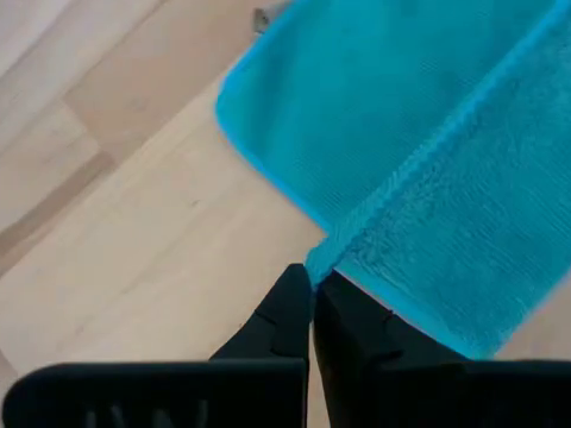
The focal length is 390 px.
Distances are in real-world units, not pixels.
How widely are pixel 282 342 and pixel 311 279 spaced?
0.032 meters

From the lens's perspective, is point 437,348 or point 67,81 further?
point 67,81

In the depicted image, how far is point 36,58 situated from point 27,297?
0.393ft

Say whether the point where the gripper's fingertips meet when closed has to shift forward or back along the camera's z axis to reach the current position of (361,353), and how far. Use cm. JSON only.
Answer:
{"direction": "back", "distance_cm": 4.9}

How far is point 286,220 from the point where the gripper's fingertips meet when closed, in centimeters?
6.9

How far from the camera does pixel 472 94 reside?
0.171m

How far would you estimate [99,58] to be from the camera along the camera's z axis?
0.186 m

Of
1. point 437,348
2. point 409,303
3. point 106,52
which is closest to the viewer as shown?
point 437,348

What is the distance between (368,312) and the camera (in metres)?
0.075

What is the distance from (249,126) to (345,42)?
58 mm

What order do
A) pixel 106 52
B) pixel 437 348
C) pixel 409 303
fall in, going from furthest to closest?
1. pixel 106 52
2. pixel 409 303
3. pixel 437 348

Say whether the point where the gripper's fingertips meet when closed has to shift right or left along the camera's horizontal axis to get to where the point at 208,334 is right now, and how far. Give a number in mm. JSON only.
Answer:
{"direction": "left", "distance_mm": 41}

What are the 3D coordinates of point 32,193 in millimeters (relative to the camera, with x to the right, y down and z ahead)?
(-126, -10, 185)

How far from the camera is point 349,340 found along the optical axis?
6.4cm

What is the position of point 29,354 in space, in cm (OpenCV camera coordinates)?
(-12.6, 6.9, 18.1)

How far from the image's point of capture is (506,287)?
0.546 feet

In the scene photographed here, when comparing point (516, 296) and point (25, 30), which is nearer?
point (516, 296)

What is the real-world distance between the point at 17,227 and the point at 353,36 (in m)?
0.187

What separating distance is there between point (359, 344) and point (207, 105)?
0.147m

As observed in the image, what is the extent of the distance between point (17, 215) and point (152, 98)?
90 mm

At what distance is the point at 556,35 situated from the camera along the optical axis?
0.550 ft

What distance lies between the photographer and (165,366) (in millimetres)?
35

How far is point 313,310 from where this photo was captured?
0.276 feet

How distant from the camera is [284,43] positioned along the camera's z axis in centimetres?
17.8

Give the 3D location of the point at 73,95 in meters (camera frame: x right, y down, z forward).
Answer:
(-0.105, -0.059, 0.186)

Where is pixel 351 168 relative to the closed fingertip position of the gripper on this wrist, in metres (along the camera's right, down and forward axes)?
(0.024, -0.041, 0.064)

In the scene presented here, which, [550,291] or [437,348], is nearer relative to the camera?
[437,348]
